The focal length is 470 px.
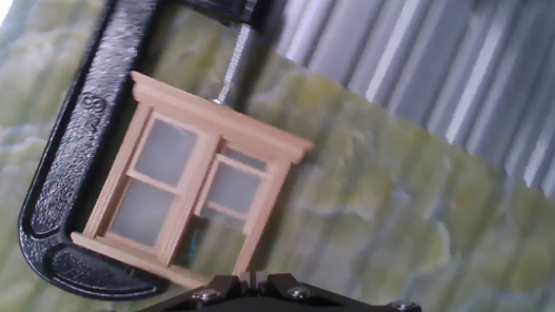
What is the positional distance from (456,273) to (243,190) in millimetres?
200

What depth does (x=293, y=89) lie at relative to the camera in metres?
0.42

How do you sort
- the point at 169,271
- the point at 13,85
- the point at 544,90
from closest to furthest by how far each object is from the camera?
the point at 169,271 → the point at 13,85 → the point at 544,90

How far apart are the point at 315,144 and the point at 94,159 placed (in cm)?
18.6

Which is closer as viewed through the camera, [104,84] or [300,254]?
[104,84]

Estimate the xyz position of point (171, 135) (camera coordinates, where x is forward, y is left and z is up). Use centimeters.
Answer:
(39.4, 8.9, 1.7)

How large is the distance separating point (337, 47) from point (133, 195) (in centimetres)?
21.6

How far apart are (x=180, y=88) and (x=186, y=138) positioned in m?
0.05

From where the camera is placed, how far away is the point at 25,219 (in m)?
0.38

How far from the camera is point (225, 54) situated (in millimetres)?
411

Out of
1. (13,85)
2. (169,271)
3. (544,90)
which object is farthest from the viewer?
(544,90)

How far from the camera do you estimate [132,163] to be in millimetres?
387

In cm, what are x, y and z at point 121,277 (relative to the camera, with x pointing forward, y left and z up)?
(37.8, 12.4, -9.7)

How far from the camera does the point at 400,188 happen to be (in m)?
0.42

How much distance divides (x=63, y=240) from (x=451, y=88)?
1.161 ft

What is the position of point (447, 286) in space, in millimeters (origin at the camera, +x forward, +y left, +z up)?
(424, -148, -113)

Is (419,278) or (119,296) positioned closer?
(119,296)

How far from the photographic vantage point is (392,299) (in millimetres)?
419

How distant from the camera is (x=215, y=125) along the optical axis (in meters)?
0.39

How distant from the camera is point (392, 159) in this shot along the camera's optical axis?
1.388 feet

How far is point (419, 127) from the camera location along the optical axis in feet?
1.40

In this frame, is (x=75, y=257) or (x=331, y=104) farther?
(x=331, y=104)

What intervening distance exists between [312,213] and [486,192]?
0.15 m
